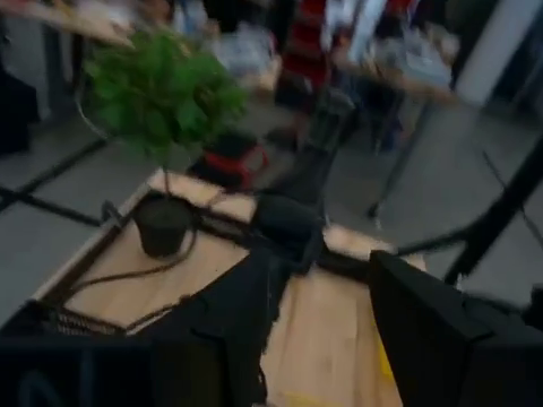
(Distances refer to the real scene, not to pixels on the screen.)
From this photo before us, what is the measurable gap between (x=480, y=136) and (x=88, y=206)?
513.9 cm

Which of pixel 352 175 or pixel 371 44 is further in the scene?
pixel 352 175

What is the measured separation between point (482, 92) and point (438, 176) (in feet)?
7.93

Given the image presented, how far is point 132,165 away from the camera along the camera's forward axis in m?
2.47

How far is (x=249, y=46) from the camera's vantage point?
221.3 cm

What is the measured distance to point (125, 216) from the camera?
0.80 m

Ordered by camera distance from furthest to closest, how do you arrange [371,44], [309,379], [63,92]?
[63,92] → [371,44] → [309,379]

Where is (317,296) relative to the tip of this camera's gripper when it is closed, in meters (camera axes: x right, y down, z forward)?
(0.082, 0.179, 0.668)

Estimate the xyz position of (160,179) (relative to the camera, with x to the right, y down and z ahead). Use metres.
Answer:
(-0.292, -0.064, 0.982)

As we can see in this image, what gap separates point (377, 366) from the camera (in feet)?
2.19

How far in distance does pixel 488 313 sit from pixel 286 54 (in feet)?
12.70

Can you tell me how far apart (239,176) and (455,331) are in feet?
7.63

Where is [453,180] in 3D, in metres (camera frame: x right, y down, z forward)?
(1.862, -0.238, 3.645)

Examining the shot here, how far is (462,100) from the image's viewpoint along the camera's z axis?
5294 millimetres

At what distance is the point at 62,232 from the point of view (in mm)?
1843

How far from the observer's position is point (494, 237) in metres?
0.71

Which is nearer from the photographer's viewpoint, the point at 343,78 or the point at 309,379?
the point at 309,379

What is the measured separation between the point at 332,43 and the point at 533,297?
1.90 meters

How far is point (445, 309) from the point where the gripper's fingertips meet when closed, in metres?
0.04

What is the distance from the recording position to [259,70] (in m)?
2.17

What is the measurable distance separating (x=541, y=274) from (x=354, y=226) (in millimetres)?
1507

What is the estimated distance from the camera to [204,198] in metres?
0.95

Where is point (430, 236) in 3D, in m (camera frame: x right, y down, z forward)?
(1.190, 0.250, 2.671)

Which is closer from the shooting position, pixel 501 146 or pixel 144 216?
pixel 144 216

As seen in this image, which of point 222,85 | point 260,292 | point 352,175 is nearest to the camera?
point 260,292

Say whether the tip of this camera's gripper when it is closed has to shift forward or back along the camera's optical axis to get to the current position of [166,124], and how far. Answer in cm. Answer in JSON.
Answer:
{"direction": "forward", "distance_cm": 42.6}

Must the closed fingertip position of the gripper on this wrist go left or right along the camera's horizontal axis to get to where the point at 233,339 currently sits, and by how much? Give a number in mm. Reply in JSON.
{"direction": "left", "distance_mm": 23}
